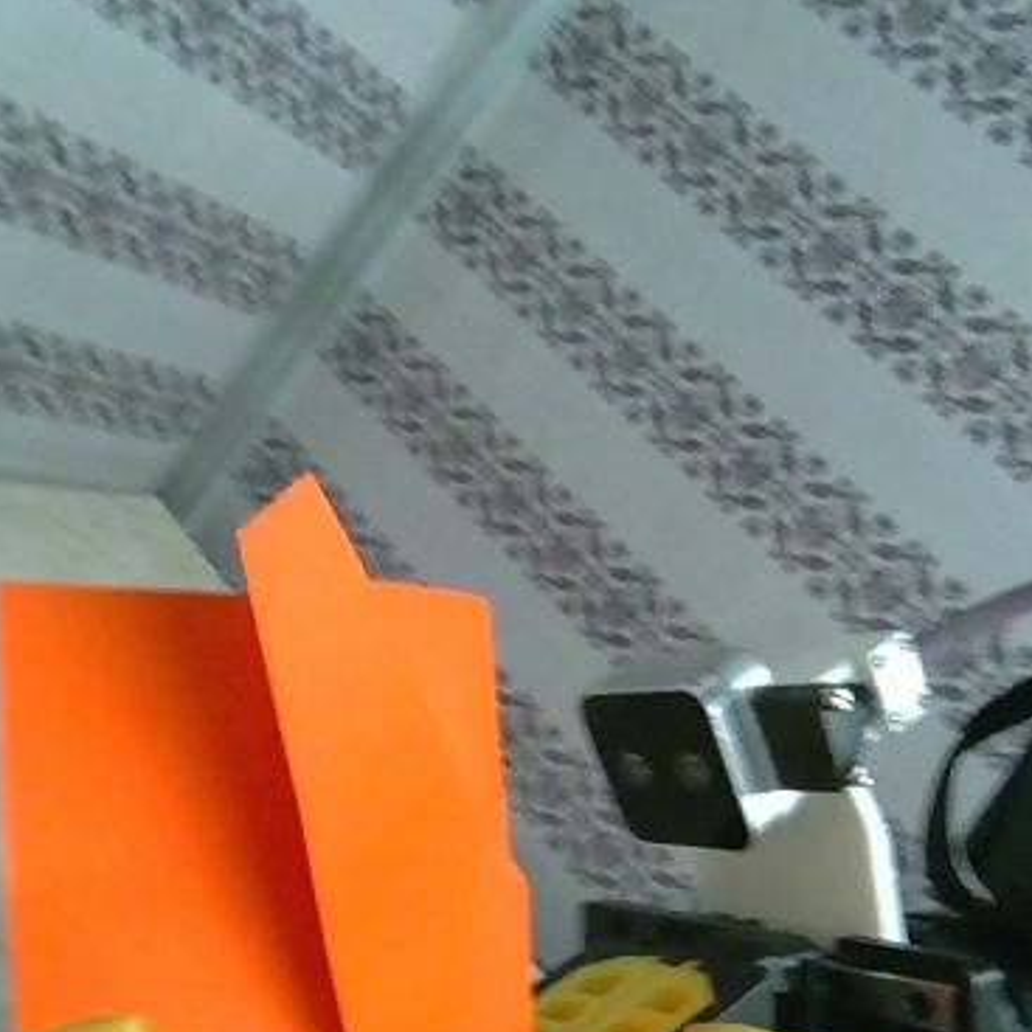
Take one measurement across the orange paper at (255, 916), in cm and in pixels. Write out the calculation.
Physical size ~ 9.4 cm
Endpoints: (10, 926), (525, 906)
Apparent size = sqrt((525 - 10)**2 + (926 - 906)**2) = 515 px
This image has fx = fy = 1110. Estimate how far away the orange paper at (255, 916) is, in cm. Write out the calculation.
Depth = focal length * physical size / apparent size = 1110 * 9.4 / 515 = 20.3 cm
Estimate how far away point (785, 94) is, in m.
0.731
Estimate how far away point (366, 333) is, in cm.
90.4
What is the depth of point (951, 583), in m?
0.698
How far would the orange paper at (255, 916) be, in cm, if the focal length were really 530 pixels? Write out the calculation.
Depth = focal length * physical size / apparent size = 530 * 9.4 / 515 = 9.7 cm
